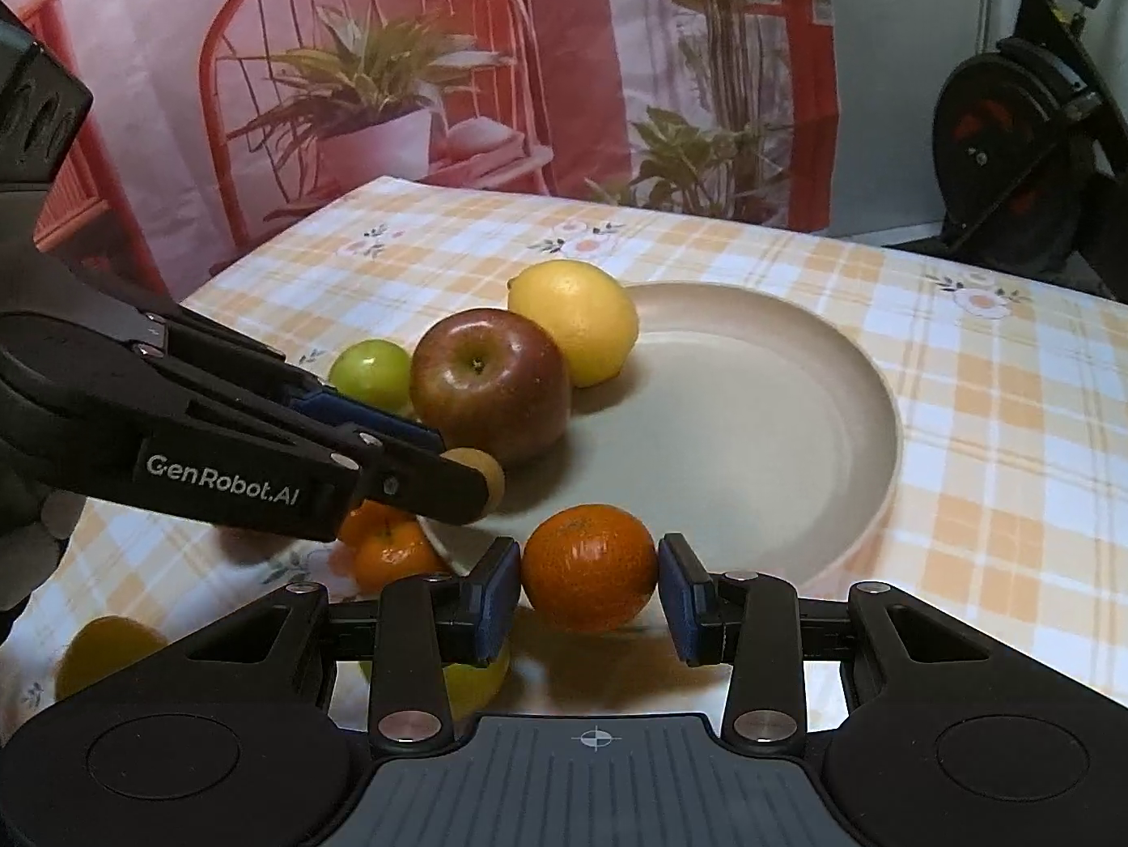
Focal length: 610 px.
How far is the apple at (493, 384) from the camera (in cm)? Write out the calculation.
True size ≈ 6.5 cm
Endpoints: (413, 355), (569, 412)
Apparent size = sqrt((569 - 413)^2 + (412 - 355)^2) = 166 px
Distance = focal length * true size / apparent size = 610 * 6.5 / 166 = 23.9 cm
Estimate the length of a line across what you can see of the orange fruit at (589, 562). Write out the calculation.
True size ≈ 3.1 cm
Endpoints: (589, 504), (589, 632)
Apparent size = 632 - 504 = 128 px
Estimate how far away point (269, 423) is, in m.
0.124
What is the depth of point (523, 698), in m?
0.178
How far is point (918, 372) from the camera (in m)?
0.268
